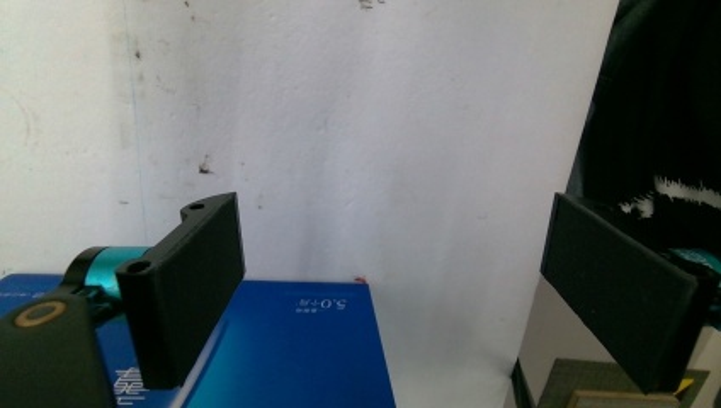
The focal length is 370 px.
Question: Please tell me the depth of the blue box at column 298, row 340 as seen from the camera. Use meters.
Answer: 0.217m

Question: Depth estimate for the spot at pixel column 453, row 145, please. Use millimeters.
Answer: 256mm

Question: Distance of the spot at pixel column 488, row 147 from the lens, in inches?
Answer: 10.2in

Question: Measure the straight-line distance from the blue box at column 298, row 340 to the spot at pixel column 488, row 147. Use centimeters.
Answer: 18.0cm

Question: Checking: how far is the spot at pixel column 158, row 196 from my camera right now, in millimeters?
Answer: 246mm

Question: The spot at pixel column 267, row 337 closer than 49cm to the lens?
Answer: yep

